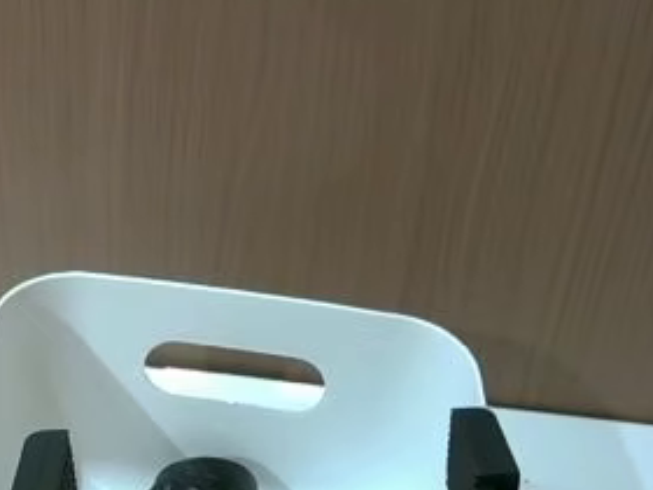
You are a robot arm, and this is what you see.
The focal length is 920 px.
How far back from the lens is point column 176, row 456?
Answer:
0.432 m
Range to point column 355, row 19?
Answer:
0.402 m
Depth of point column 488, row 155 from the viewer?
Answer:
0.439 m
